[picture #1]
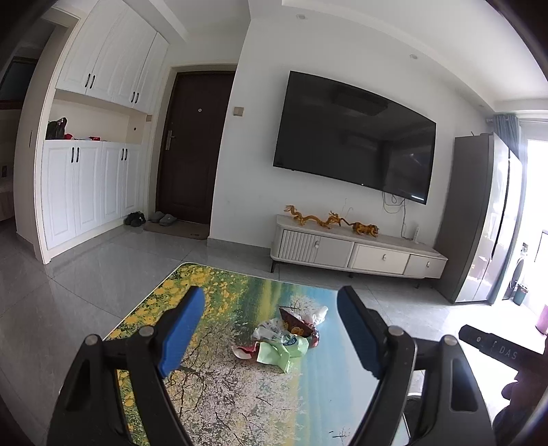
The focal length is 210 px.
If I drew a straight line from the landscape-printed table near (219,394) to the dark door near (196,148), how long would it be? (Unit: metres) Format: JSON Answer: {"estimate_m": 2.54}
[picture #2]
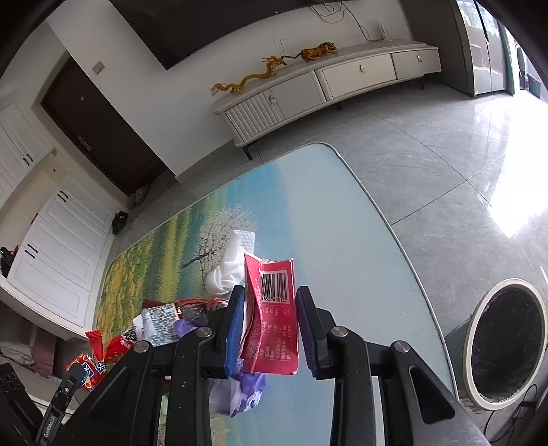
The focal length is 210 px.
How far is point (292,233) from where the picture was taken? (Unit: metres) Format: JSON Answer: {"estimate_m": 0.23}
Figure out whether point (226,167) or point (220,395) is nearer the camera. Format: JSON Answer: {"estimate": "point (220,395)"}
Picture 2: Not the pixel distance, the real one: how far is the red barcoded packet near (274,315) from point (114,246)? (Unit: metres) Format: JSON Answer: {"estimate_m": 2.33}
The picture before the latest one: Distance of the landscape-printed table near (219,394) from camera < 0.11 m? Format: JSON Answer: {"estimate": false}
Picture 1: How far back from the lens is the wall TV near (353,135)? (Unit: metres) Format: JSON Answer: {"estimate_m": 1.58}
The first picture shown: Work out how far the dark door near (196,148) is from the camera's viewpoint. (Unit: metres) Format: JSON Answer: {"estimate_m": 2.30}
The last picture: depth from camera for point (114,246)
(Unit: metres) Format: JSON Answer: {"estimate_m": 1.78}
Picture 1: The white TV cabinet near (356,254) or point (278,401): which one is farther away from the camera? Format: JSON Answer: {"estimate": "white TV cabinet near (356,254)"}
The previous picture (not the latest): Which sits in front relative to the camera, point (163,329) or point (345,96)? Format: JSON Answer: {"estimate": "point (163,329)"}
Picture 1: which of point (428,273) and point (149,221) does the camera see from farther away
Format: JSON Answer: {"estimate": "point (149,221)"}
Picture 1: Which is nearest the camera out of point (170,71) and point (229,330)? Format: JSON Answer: {"estimate": "point (229,330)"}
